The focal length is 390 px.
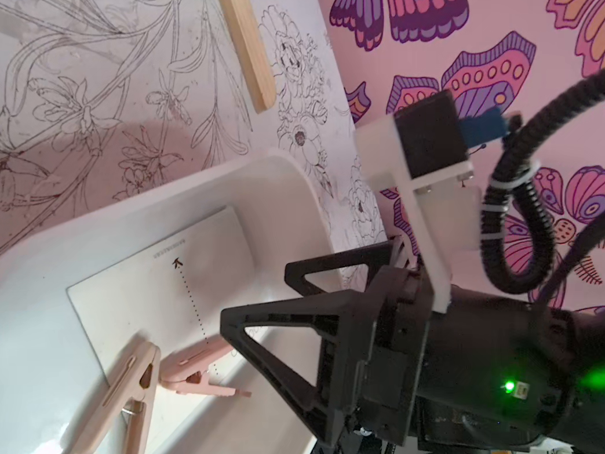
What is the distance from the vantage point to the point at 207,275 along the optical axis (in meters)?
0.26

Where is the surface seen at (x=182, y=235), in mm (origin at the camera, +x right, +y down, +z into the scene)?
(-81, 6, 250)

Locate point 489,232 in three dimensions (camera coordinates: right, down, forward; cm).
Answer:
(7.9, 0.3, 18.2)

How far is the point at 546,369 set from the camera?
7.20 inches

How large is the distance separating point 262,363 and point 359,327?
0.06m

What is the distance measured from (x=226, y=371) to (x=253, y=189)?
12.6cm

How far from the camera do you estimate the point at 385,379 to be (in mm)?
181

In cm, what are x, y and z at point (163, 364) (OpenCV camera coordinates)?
(-8.4, 7.7, 22.0)

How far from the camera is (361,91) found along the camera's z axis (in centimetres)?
61.4

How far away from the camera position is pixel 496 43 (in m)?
0.53

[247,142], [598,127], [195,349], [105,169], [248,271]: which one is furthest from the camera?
[598,127]

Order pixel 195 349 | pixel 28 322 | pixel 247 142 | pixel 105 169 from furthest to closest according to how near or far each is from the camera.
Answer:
pixel 247 142, pixel 195 349, pixel 105 169, pixel 28 322

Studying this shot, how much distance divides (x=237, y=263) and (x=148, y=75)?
0.450ft

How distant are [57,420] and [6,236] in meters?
0.08

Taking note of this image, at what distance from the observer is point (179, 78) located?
287 mm

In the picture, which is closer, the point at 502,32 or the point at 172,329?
the point at 172,329

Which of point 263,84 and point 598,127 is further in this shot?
point 598,127

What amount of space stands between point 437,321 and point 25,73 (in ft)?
0.78

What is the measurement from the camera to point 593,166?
53.2 centimetres

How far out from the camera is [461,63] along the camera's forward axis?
0.55 meters

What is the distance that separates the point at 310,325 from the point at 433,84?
483mm

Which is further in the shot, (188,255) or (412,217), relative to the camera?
(188,255)

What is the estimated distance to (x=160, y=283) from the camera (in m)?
0.23
